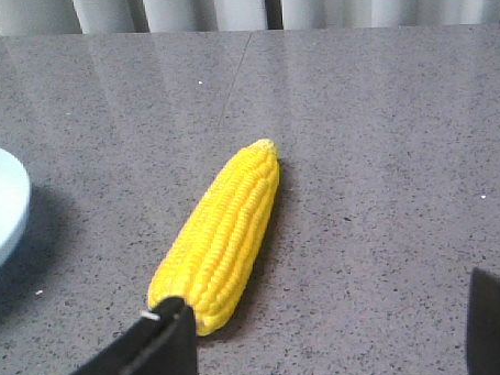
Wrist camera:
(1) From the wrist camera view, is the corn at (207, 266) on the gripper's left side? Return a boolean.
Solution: true
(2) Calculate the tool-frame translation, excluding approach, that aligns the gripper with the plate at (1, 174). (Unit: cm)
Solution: left by 24.6, down by 6.6
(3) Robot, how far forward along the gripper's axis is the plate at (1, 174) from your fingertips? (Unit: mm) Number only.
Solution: 285
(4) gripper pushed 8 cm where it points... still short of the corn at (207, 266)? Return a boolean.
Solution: true
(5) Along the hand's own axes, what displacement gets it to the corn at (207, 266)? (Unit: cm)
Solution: left by 7.0, down by 8.0, forward by 17.1
